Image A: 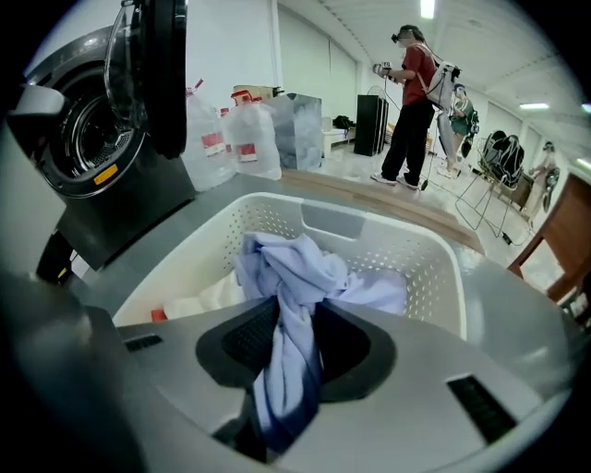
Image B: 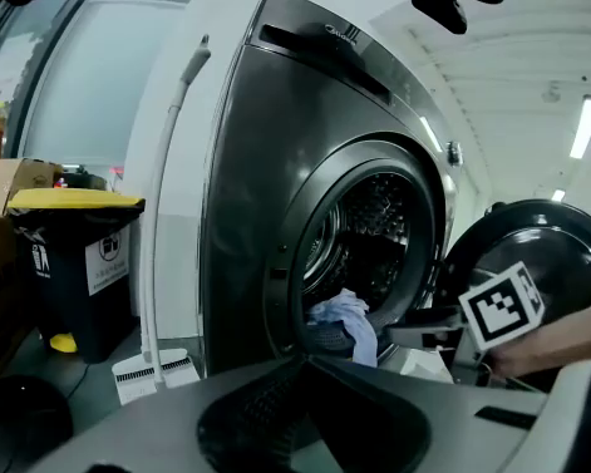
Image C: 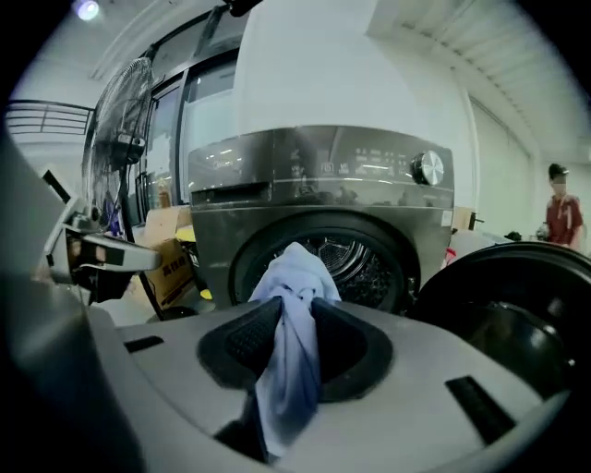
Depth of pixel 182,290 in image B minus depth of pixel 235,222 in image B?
About 466 mm.

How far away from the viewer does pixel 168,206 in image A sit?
About 477 mm.

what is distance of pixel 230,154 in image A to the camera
About 714 mm.

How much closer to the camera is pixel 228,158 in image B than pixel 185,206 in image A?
364 mm.

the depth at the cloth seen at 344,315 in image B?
About 362 mm.

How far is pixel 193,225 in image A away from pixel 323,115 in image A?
About 3465 mm.

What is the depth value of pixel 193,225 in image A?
About 417 mm.

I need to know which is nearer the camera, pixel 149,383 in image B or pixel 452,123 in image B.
Pixel 149,383 in image B.

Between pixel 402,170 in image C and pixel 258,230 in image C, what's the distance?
About 280 mm.

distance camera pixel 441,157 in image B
About 328 mm.

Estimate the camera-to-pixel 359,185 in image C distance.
About 210 mm.

